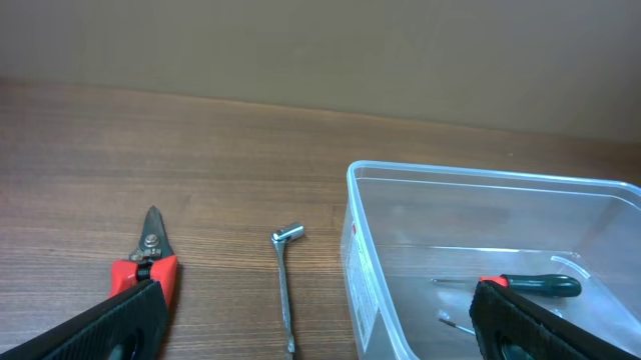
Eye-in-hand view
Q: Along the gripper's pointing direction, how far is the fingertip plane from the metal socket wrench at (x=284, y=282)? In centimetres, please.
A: 14.8 centimetres
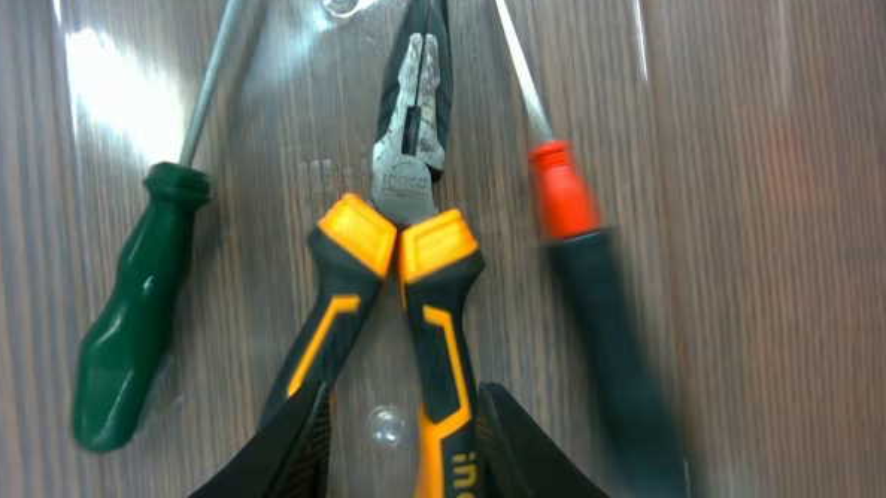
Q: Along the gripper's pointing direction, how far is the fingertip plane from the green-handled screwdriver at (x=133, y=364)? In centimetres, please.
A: 2.4 centimetres
